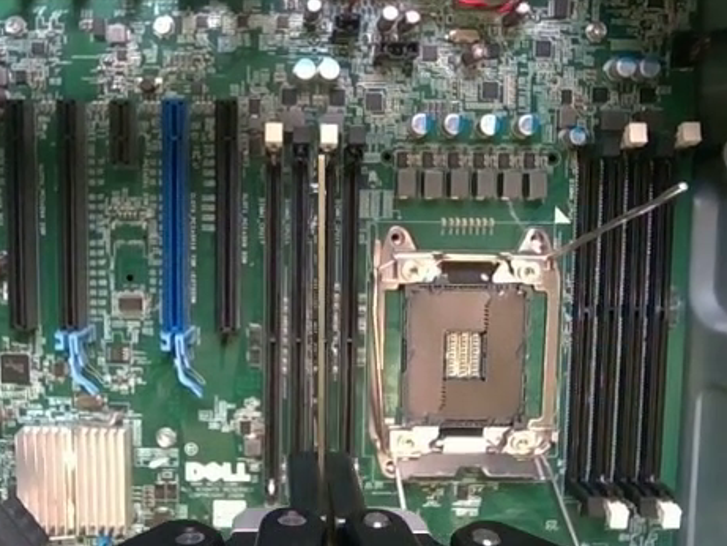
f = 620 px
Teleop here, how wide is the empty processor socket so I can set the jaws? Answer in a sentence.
The estimated width of the empty processor socket is 0.05 m.
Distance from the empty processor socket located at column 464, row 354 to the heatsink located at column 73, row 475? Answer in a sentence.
Measured point to point, the heatsink and the empty processor socket are 0.17 m apart.
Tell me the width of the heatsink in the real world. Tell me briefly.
The heatsink is roughly 0.05 m across.
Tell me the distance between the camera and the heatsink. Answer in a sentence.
The distance between the lens and the heatsink is 0.25 m.
